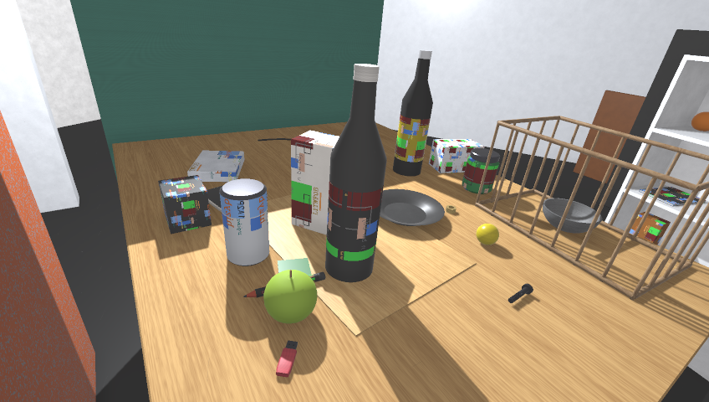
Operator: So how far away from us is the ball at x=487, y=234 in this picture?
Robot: 61.8 cm
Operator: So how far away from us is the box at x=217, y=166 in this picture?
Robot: 80.4 cm
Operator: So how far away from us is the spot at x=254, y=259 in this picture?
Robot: 52.9 cm
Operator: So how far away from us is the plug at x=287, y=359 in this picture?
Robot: 38.6 cm
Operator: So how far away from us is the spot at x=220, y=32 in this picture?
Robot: 97.7 cm
